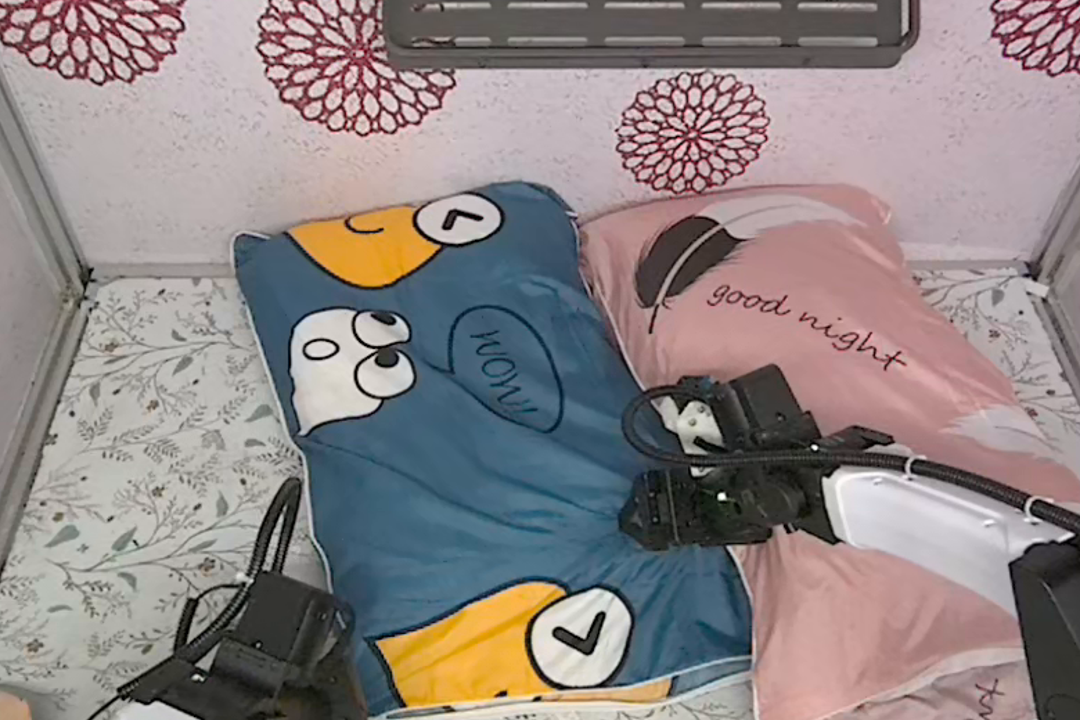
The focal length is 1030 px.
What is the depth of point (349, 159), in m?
1.168
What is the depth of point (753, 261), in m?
1.058
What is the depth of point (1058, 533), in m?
0.537
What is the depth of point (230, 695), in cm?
63.8
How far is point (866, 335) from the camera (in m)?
0.968
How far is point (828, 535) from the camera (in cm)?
70.5
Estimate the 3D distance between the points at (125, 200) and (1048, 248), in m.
1.105
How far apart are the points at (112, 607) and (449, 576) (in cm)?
32.3
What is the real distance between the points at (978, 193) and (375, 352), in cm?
73.5
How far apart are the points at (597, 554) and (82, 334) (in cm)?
67.2
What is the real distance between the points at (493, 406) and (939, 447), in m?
0.410
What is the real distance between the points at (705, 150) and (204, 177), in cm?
57.1
